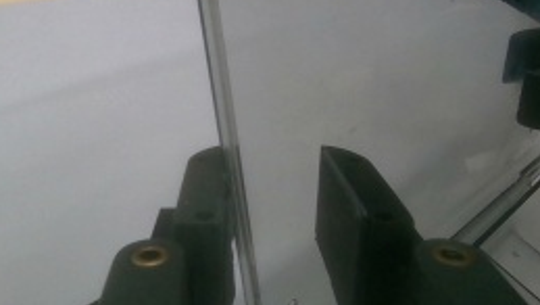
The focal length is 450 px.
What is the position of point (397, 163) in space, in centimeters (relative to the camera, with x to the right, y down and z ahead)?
(4.2, 0.4, 15.4)

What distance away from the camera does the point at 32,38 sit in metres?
0.246

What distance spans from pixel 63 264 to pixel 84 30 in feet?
0.522

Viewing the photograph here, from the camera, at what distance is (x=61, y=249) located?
166 millimetres

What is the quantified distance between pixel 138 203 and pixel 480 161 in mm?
147

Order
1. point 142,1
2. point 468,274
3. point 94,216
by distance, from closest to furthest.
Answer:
point 468,274 → point 94,216 → point 142,1

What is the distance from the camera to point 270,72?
0.095 metres

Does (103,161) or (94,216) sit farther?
(103,161)

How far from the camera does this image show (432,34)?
0.518 feet

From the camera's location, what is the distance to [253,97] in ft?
0.302

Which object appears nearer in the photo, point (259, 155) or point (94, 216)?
point (259, 155)

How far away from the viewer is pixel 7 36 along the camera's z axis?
0.242m

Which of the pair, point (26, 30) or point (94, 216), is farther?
point (26, 30)

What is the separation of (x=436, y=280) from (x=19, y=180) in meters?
0.174

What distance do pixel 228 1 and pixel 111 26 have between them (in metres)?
0.217

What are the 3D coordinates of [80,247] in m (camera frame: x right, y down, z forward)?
(-0.073, 0.037, 0.169)

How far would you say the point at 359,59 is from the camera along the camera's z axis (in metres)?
0.121

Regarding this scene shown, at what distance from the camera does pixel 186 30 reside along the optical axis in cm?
29.6

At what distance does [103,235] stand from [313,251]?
0.101 meters

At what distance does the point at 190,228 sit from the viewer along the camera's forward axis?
73mm

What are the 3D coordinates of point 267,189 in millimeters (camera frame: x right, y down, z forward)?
(-1, 8, 96)

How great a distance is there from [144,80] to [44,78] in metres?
0.052

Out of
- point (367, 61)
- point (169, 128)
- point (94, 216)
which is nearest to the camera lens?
point (367, 61)
